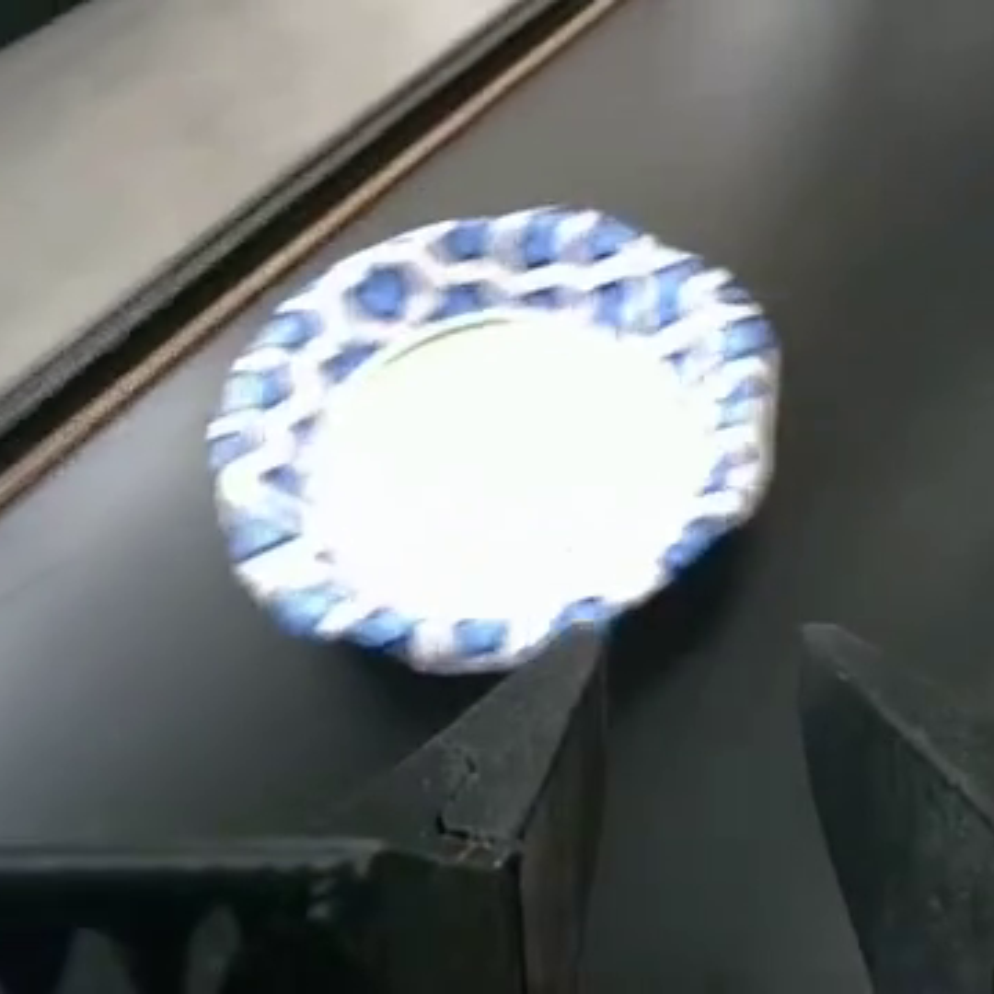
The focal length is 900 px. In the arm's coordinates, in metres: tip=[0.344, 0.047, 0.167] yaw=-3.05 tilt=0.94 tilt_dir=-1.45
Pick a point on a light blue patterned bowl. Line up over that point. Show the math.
Light blue patterned bowl: pixel (550, 263)
Going straight down, the gripper lands at: (691, 913)
Gap right in the picture: about -0.045 m
Gap up in the picture: about 0.225 m
Picture right, in the arm's axes = (cos(yaw), sin(yaw)) = (cos(-3.05), sin(-3.05)) = (-0.996, -0.091)
Picture up, in the arm's axes = (-sin(yaw), cos(yaw)) = (0.091, -0.996)
Move = gap right * picture right + gap up * picture up = -0.045 * (-0.996, -0.091) + 0.225 * (0.091, -0.996) = (0.065, -0.220) m
Goal = tip + move = (0.344, 0.047) + (0.065, -0.220) = (0.409, -0.173) m
Distance to move = sqrt(0.065^2 + (-0.220)^2) = 0.229 m
Already lined up (within 0.02 m)? 0.229 >= 0.02, so no
